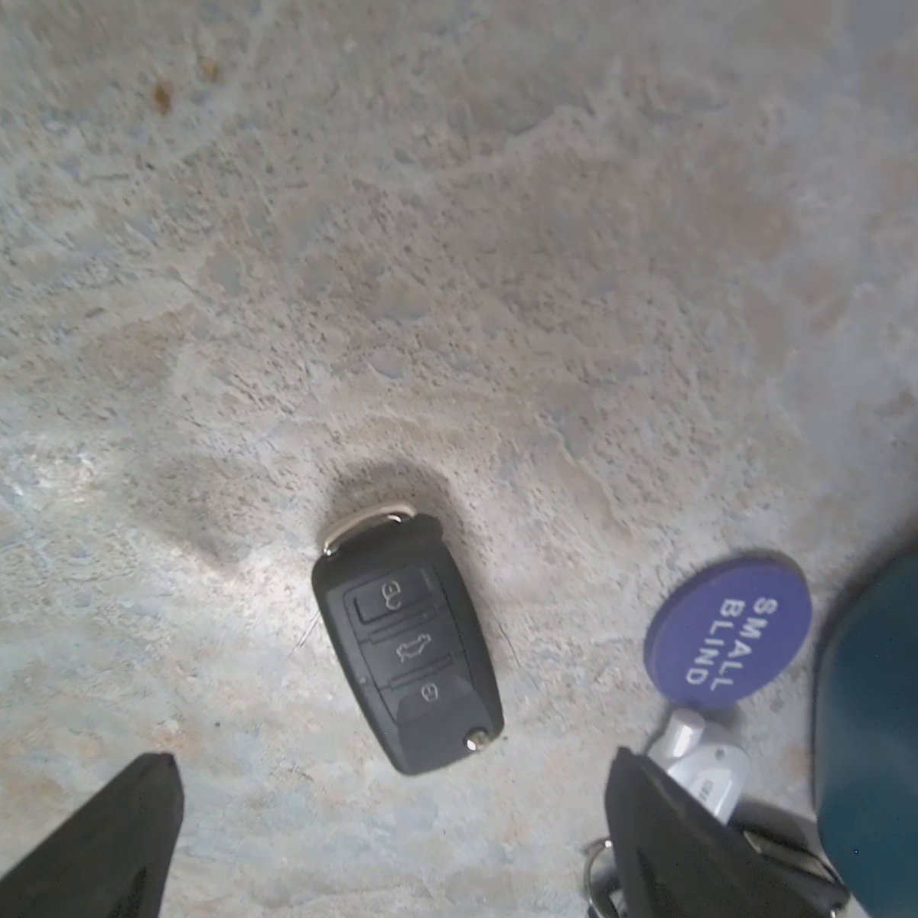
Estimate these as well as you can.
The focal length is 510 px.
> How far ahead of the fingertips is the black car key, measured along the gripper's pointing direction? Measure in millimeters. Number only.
25
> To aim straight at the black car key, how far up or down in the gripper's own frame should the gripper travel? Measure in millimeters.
up: 15
